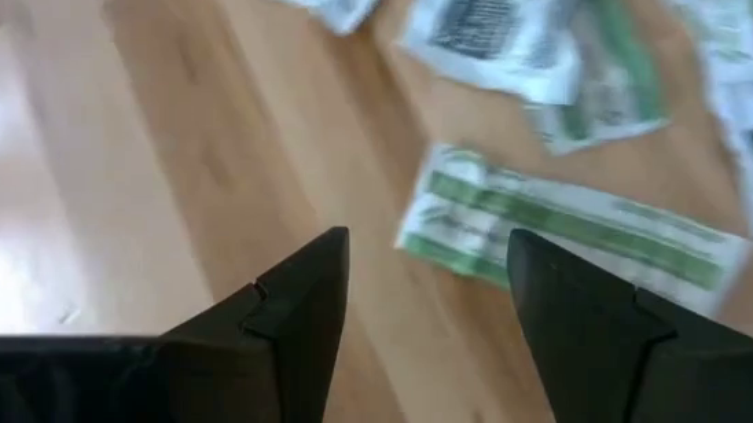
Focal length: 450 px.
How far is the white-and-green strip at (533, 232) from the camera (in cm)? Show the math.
True size ≈ 8.4 cm
Opposite edges: (414, 195), (725, 293)
Apparent size = √((725 - 414)² + (293 - 195)²) = 326 px
Distance = focal length · true size / apparent size = 450 · 8.4 / 326 = 11.6 cm
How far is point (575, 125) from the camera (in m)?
0.12
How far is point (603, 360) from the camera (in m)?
0.07
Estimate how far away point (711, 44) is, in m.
0.12
